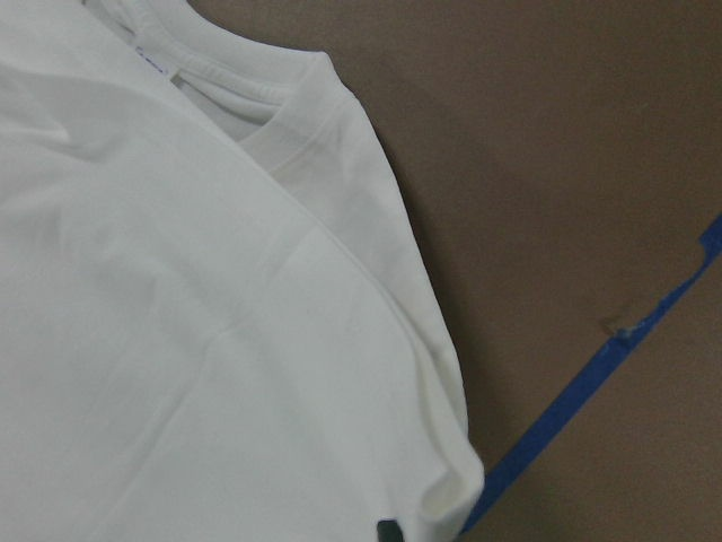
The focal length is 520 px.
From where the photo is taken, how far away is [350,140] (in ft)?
0.793

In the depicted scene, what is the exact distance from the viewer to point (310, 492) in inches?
8.86

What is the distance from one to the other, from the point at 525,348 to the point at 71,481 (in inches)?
9.53

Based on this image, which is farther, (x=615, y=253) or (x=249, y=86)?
(x=249, y=86)

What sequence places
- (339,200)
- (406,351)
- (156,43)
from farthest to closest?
(156,43)
(339,200)
(406,351)

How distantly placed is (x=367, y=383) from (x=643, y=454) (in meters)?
0.122

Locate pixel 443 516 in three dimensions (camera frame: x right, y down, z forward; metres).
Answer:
(0.025, 0.075, 0.159)

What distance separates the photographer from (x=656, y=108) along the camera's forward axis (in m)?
0.218

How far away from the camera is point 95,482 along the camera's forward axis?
0.271 m

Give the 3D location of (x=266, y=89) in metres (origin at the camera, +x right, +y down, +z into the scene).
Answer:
(-0.046, -0.087, 0.253)

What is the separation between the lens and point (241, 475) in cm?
24.4

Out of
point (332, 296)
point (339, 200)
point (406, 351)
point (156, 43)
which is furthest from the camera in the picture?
point (156, 43)

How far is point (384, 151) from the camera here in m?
0.239

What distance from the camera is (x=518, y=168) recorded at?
0.755 feet

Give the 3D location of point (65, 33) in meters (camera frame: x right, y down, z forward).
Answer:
(-0.159, -0.127, 0.279)

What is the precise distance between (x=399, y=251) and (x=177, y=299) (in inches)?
4.46

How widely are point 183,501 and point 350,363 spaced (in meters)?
0.123

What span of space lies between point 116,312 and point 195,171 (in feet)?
0.279

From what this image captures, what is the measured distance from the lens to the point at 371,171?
238mm

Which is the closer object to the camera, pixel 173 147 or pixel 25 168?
pixel 173 147

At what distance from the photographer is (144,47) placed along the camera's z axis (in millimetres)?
267

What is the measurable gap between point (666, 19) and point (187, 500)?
0.307 m
